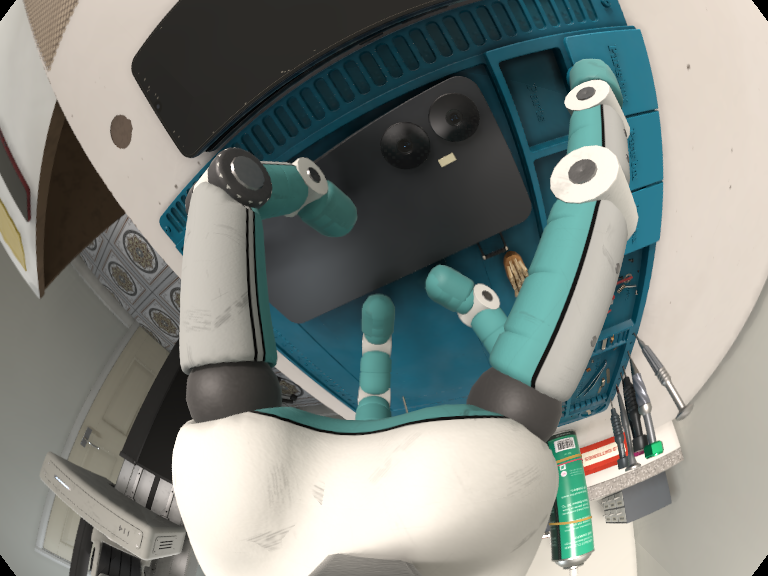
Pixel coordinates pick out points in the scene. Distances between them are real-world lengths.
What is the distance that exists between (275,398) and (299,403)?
227.6 centimetres

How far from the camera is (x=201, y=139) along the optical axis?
0.101 metres

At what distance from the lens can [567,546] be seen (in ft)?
0.671

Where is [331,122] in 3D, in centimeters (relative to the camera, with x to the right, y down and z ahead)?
(-2.3, -7.3, 10.7)

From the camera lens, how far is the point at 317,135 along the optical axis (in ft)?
0.366

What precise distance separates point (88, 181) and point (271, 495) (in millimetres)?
965

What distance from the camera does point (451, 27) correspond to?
77 millimetres

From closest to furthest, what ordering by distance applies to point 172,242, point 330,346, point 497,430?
point 497,430, point 172,242, point 330,346

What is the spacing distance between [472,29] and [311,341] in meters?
0.222

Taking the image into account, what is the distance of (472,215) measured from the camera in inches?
4.89

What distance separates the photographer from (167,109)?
88mm

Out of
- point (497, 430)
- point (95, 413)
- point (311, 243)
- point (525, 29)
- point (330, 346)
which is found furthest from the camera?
point (95, 413)

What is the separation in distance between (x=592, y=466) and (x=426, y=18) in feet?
2.275

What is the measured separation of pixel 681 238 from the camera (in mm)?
120

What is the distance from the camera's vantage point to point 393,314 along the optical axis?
0.150 meters

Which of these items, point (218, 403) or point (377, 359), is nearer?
point (218, 403)

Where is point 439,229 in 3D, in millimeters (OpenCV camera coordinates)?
(27, -28, 131)

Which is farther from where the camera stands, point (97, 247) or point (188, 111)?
point (97, 247)

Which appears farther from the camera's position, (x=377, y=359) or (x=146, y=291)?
(x=146, y=291)

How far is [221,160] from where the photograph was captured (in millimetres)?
52

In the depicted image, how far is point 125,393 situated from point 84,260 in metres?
1.036

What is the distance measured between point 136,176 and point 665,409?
0.839 meters

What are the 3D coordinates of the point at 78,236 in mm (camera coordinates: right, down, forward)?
(-781, -132, 404)
